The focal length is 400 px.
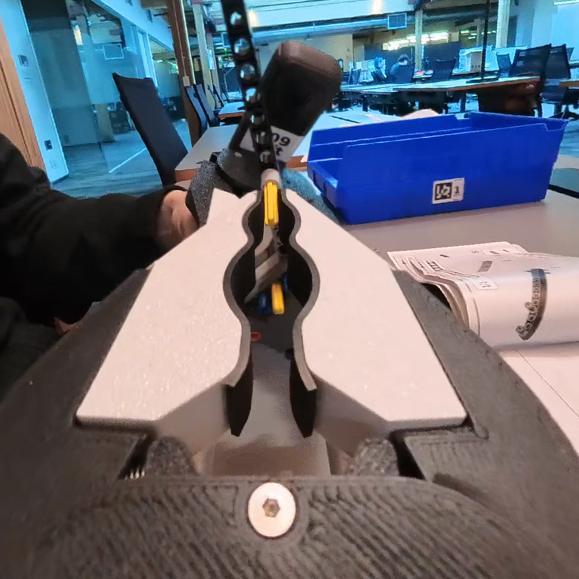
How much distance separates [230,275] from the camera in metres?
0.094

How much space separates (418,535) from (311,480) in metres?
0.014

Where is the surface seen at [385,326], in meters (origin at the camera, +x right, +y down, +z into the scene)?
(0.019, 0.006, 0.083)

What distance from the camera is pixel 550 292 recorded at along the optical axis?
0.263 m

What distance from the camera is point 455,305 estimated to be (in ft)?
0.903

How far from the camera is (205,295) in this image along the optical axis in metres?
0.087

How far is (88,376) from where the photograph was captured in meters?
0.072

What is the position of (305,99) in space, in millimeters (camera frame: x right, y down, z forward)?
(10, -121, 238)

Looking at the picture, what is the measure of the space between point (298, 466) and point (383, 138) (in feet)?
1.907

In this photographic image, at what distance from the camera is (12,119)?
30.92 inches

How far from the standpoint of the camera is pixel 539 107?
3421 millimetres

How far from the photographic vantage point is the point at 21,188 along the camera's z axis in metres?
0.376

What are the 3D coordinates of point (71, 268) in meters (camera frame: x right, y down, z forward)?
(-0.201, -0.022, 0.360)

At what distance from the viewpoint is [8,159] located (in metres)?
0.366
